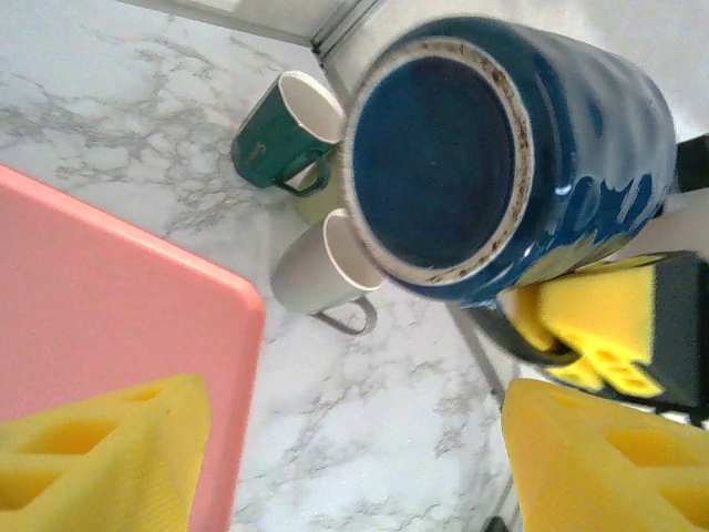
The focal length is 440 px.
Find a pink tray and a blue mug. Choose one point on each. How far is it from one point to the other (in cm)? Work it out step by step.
Pink tray: at (109, 309), depth ≈ 32.0 cm
Blue mug: at (511, 149), depth ≈ 10.9 cm
Offset in the image plane ≈ 23.0 cm
Depth offset = 32.0 − 10.9 = 21.1 cm
Distance = √(offset in the image plane² + depth offset²) = √(23.0² + 21.1²) = 31.2 cm
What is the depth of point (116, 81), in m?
0.411
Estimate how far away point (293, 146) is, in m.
0.416
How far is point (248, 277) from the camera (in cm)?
42.5
